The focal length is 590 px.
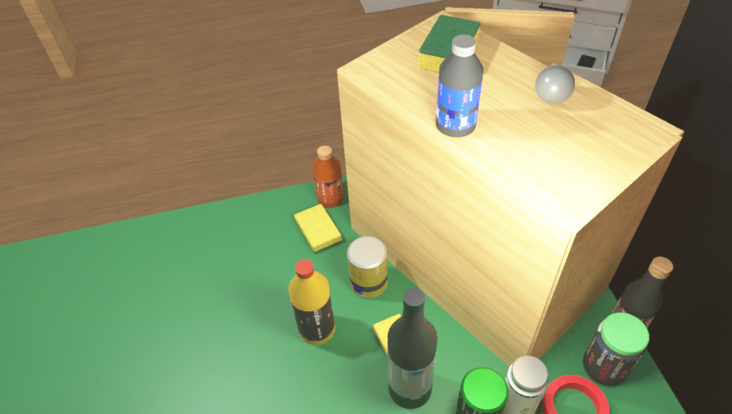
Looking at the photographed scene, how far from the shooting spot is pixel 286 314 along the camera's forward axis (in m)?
1.15

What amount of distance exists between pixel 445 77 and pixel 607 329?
497 millimetres

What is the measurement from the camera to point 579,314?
1091mm

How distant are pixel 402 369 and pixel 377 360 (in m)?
0.18

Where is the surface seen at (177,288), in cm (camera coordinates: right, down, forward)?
(-37.9, 16.4, 119.6)

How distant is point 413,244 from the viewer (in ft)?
3.58

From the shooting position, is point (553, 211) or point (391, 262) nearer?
point (553, 211)

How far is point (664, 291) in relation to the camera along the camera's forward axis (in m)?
1.57

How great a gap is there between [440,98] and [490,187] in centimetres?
14.1

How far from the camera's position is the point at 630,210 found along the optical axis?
0.88m

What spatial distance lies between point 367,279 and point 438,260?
0.15 meters

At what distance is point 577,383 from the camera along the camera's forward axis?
101.3cm

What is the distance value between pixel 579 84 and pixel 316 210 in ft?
1.97

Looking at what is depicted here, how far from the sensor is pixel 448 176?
88.0cm

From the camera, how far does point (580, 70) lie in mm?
2559

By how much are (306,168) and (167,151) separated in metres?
0.61

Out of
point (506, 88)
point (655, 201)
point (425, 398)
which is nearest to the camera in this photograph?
point (506, 88)

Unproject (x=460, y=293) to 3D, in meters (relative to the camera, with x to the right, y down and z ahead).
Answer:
(0.167, 0.154, 1.053)

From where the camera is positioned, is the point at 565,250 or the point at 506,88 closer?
the point at 565,250

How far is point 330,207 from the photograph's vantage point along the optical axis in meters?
1.32

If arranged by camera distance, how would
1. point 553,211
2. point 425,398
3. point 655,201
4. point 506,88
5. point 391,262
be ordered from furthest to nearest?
point 655,201 → point 391,262 → point 425,398 → point 506,88 → point 553,211

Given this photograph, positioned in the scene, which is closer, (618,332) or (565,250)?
(565,250)

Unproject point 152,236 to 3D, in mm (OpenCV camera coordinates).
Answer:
(-462, 64, 1285)
